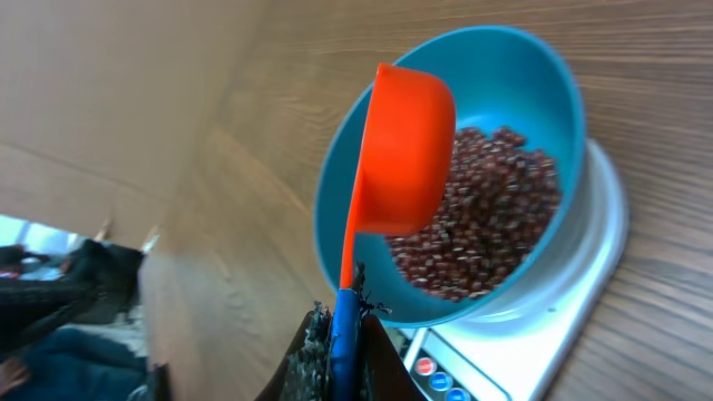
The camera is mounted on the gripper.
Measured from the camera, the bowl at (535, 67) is 18 centimetres away.
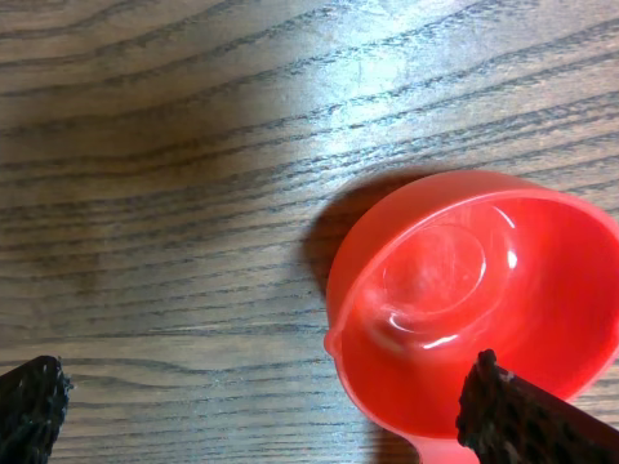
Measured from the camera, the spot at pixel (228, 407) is 13 centimetres away.
